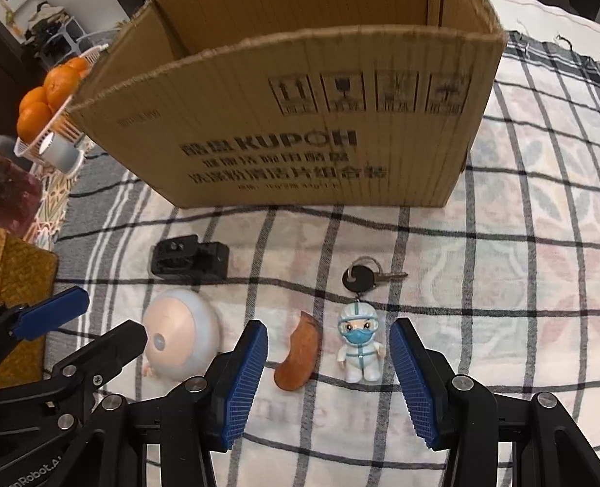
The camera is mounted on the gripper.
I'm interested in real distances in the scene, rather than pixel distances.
distance the point at (x=534, y=272) to the point at (x=132, y=214):
15 inches
measured distance the point at (x=352, y=142) to the point at (x=558, y=291):
8 inches
shallower of the point at (x=558, y=291) and the point at (x=350, y=131):
The point at (x=350, y=131)
the point at (x=132, y=214) camera distance:
11 inches
camera range to the point at (x=456, y=51):
3 inches
distance from camera to the point at (x=352, y=142):
6 inches
